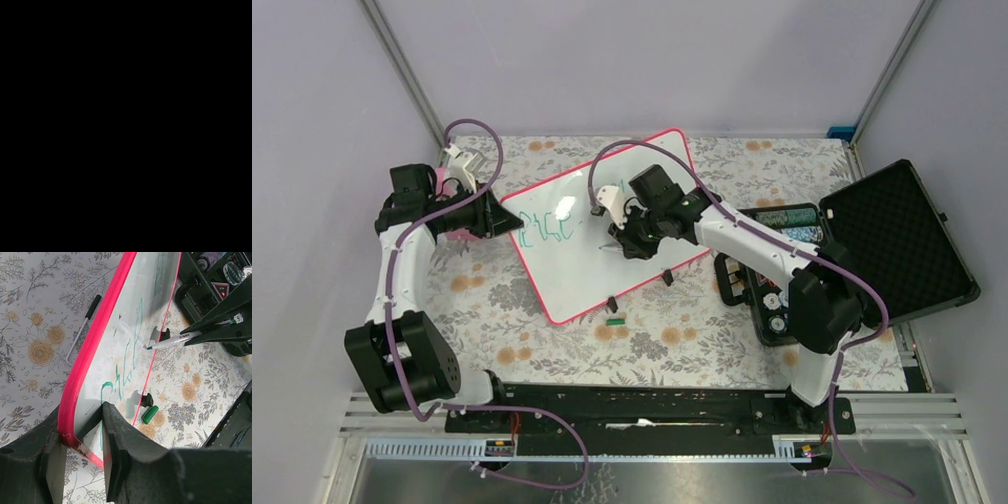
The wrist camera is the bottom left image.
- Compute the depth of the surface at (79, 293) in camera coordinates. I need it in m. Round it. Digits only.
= 0.40
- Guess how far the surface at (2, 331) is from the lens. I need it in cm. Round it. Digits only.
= 31
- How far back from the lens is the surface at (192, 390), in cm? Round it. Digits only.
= 52
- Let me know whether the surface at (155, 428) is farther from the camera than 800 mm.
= no
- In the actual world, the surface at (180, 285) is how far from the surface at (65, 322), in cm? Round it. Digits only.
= 32
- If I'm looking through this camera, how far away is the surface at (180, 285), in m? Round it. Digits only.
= 0.56
